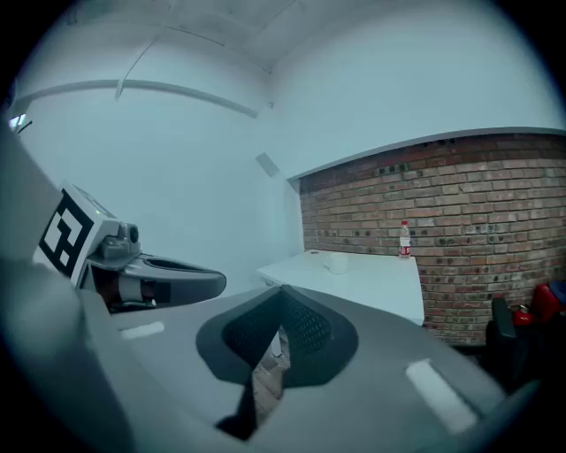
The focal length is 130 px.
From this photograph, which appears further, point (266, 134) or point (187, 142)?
point (266, 134)

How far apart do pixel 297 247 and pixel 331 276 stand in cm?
58.4

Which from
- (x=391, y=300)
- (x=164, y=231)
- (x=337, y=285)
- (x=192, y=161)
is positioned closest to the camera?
(x=391, y=300)

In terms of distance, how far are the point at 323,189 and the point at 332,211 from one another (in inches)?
7.44

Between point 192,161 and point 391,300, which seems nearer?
point 391,300

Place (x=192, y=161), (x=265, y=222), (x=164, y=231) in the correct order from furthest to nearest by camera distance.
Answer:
(x=265, y=222) > (x=192, y=161) > (x=164, y=231)

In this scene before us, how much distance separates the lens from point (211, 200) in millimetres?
796

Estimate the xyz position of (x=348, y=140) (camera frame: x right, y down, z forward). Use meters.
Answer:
(0.406, -0.522, 0.700)

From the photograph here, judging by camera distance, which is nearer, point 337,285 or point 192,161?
point 337,285

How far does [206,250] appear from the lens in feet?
2.510

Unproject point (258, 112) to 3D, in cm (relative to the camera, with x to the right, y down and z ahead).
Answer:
(-23.5, -106.8, 104.9)

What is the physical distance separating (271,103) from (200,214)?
1382 millimetres

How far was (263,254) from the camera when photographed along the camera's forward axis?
105.6cm

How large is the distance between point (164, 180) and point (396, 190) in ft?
4.383

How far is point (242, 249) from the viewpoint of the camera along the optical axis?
932 mm

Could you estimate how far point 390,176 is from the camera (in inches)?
26.03

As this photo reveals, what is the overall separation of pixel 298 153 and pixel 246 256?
89.8cm

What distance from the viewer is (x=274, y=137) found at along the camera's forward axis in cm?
116.0

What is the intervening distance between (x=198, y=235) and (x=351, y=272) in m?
0.874

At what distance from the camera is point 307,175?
1136 millimetres

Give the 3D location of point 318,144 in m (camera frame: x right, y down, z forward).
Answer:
(0.255, -0.573, 0.859)

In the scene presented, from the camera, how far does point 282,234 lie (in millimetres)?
1079

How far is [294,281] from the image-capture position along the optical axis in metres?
0.583
